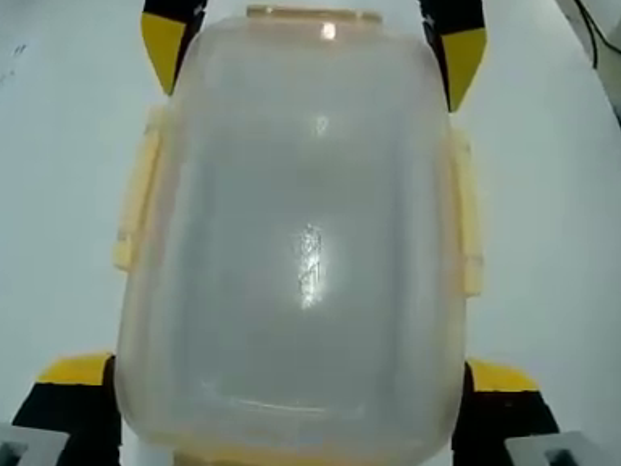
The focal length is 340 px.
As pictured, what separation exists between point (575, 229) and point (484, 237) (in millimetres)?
81

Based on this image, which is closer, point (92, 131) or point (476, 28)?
point (476, 28)

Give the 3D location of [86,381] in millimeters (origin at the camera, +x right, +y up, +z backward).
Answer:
(-64, -45, -77)

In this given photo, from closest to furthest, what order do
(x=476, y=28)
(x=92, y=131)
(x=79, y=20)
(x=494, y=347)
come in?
(x=476, y=28) < (x=494, y=347) < (x=92, y=131) < (x=79, y=20)

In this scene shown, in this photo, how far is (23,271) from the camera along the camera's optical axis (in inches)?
6.44

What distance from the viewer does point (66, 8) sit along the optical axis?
23.7cm

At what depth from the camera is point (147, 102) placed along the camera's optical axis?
0.651 ft

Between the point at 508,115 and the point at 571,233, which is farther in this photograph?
the point at 508,115

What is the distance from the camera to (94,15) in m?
0.230

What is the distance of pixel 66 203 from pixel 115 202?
0.130ft

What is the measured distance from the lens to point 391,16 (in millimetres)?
226

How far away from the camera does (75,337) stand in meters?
0.156

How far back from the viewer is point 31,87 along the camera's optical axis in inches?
8.08

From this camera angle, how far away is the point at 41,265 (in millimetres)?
166

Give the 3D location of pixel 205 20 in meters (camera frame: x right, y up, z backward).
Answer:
(-0.082, 0.167, -0.222)

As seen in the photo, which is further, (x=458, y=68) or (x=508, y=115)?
(x=508, y=115)

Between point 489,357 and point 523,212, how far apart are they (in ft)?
0.296

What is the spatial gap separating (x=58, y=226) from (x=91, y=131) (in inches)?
2.75

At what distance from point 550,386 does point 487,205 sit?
122mm

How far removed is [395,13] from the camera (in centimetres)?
22.8

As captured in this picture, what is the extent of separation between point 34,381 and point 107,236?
0.111m

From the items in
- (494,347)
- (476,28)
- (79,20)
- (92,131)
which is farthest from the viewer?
(79,20)

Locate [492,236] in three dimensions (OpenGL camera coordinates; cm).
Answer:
(10.6, -0.4, -17.9)
